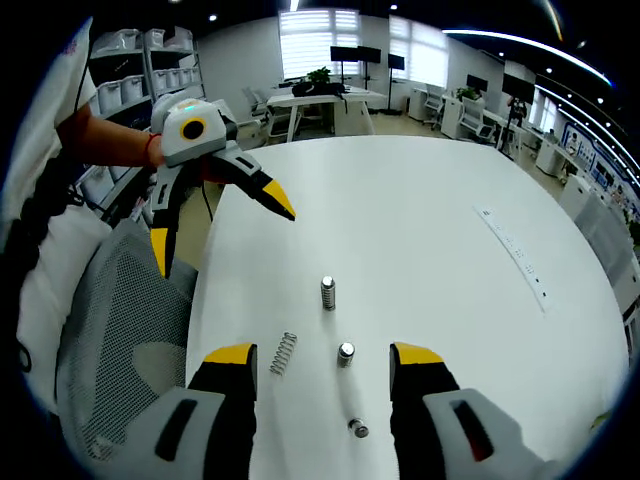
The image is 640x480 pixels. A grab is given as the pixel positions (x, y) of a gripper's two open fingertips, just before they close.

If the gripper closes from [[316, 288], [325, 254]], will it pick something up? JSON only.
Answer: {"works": false, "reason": "finger_hits_object"}

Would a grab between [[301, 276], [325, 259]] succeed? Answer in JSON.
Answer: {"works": false, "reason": "misses"}

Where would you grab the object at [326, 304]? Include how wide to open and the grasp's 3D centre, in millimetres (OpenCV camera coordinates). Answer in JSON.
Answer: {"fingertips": [[310, 282], [348, 308]], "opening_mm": 58, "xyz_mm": [5, 57, 248]}

